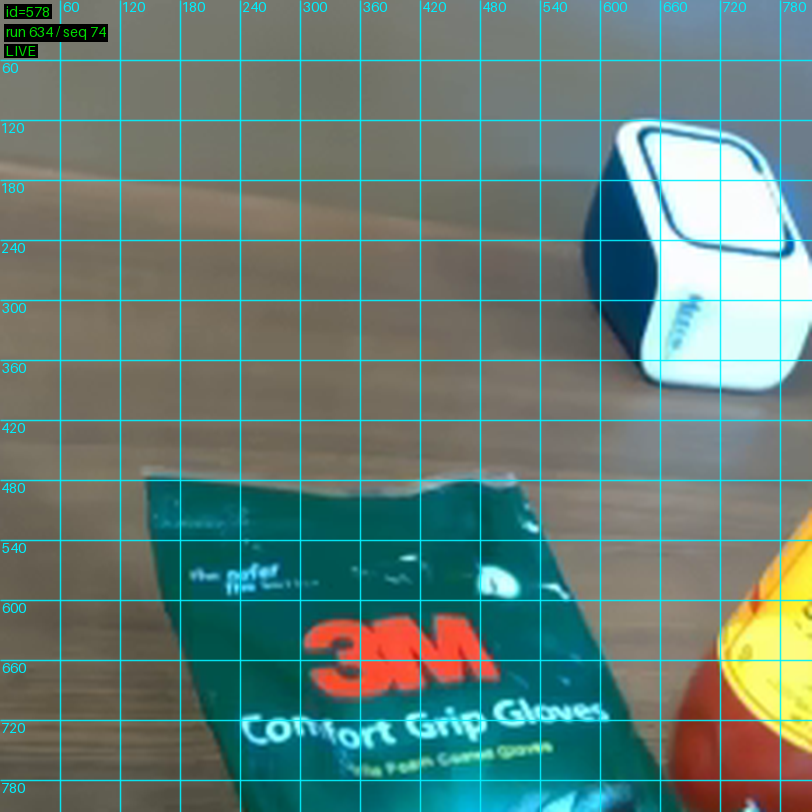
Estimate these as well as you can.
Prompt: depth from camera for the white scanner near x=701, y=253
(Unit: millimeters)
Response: 527 millimeters

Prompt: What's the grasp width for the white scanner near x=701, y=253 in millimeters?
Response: 115 millimeters

